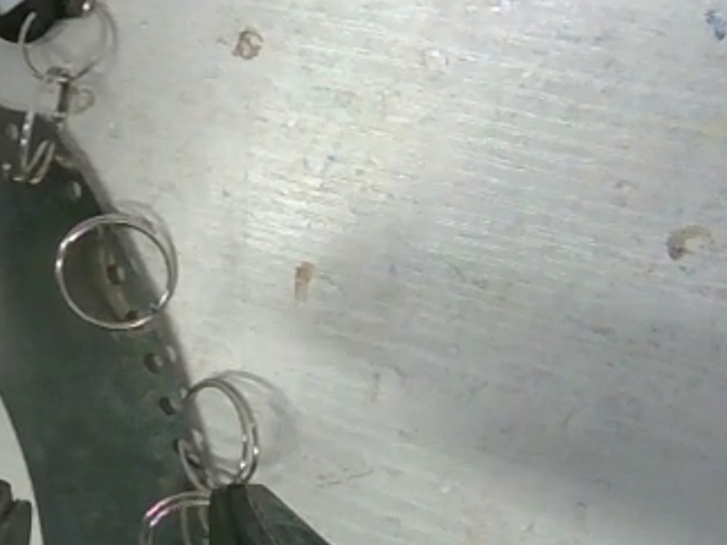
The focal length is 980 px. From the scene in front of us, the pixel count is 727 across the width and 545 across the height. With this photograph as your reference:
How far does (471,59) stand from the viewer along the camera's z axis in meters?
0.165

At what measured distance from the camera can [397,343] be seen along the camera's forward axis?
0.596 feet

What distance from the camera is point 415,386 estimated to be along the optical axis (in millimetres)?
183

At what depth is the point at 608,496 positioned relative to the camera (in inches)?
6.98

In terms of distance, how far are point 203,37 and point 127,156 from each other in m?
0.028

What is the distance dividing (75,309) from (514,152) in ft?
0.308

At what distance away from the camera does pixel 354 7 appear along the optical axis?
0.168m

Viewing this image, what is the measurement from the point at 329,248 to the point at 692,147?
0.059m

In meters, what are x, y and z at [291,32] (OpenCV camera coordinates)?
(-0.013, -0.041, 0.173)

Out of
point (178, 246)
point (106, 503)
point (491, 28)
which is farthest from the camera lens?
point (106, 503)

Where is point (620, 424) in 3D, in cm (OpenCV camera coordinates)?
(4.1, 2.6, 17.3)

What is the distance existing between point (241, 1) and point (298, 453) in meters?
0.086

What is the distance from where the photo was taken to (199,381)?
0.197 m

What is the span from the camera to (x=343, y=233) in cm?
17.9

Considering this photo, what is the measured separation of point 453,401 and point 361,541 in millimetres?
37

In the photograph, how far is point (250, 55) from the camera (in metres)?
0.176

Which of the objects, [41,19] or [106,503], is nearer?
[41,19]

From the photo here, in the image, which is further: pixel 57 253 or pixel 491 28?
pixel 57 253

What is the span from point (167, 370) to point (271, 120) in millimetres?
56

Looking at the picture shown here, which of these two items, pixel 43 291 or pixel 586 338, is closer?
pixel 586 338

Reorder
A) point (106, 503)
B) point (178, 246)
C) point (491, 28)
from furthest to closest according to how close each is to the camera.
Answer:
point (106, 503), point (178, 246), point (491, 28)

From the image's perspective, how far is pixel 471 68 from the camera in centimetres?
16.6

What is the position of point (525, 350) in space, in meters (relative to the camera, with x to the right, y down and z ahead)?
(0.026, 0.013, 0.175)
